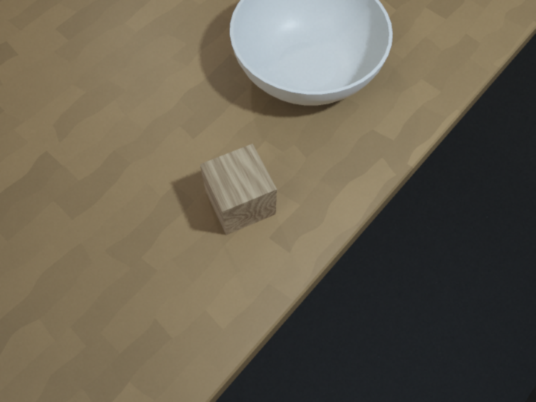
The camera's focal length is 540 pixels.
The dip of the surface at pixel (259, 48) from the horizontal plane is 39°.
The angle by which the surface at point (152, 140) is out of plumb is 90°.
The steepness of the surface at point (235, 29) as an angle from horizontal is 75°.
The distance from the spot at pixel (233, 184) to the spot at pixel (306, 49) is 20.7 centimetres.
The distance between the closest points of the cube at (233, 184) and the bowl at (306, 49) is 6.0 centimetres.
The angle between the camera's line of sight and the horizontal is 64°.
